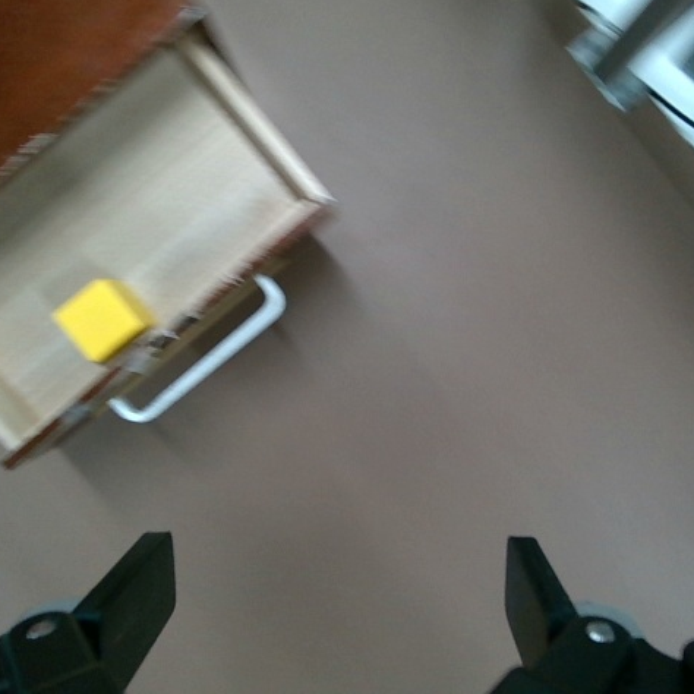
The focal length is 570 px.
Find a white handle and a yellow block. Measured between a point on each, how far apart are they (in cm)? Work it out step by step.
White handle: pixel (259, 321), depth ≈ 47.1 cm
Yellow block: pixel (104, 316), depth ≈ 44.1 cm
Offset across the image ≈ 11.6 cm
Depth offset = 47.1 - 44.1 = 3.0 cm
Distance = sqrt(offset across the image^2 + depth offset^2) = sqrt(11.6^2 + 3.0^2) = 12.0 cm
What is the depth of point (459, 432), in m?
0.622
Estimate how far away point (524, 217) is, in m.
0.622
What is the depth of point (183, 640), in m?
0.614
